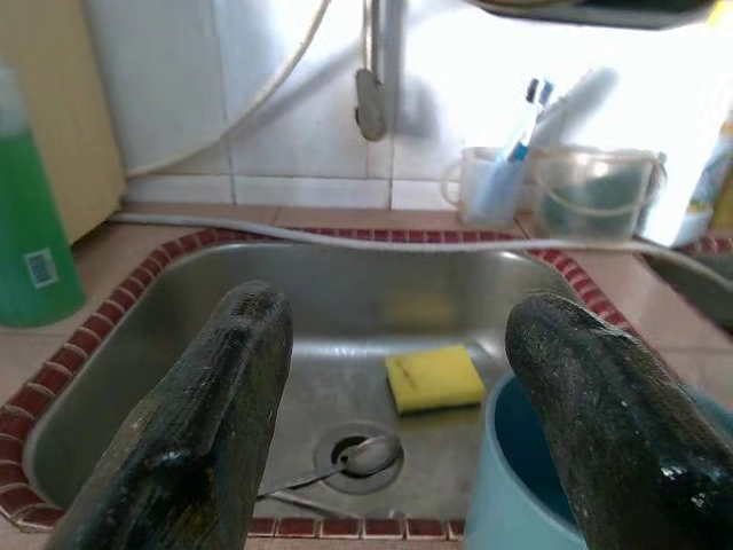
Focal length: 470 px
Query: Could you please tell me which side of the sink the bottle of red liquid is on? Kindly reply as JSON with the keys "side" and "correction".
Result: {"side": "left", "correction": "The bottle on the left is green, not red."}
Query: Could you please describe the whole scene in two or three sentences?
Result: The photo shows a metal kitchen sink with a dark red tiled border, containing a yellow sponge and a spoon lying by the drain. A green bottle stands on the left, a light blue cup is at the lower right, and clear containers sit on the counter behind the sink. Two dark gripper fingers reach in from the bottom, in front of a white tiled wall.
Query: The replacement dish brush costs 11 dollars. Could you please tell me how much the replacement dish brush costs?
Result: 11 dollars.
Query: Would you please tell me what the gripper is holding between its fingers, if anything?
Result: The gripper is not holding anything between its fingers.
Query: Estimate the true distance between the yellow sponge at 434,379 and the point at 562,313.
Result: Roughly 421 millimeters
